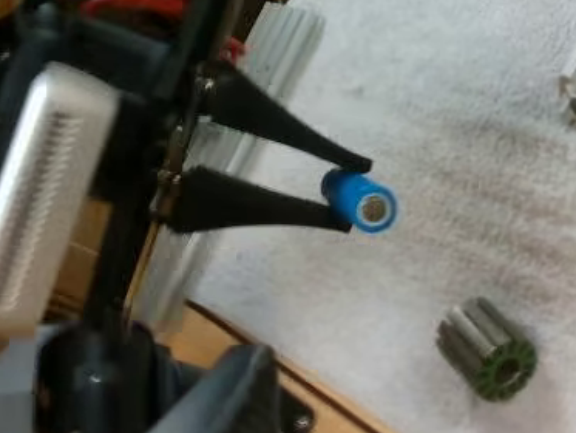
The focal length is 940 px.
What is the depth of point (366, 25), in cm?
75.8
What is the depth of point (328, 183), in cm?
39.0
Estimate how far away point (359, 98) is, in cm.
72.3
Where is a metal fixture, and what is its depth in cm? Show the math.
Location: (494, 357)
Endpoints: (448, 312), (523, 387)
Size in pixels = √((523 − 448)² + (387 − 312)²) = 106 px
True size ≈ 5.5 cm
Depth = focal length × true size ÷ size in pixels = 940 × 5.5 ÷ 106 = 48.8 cm
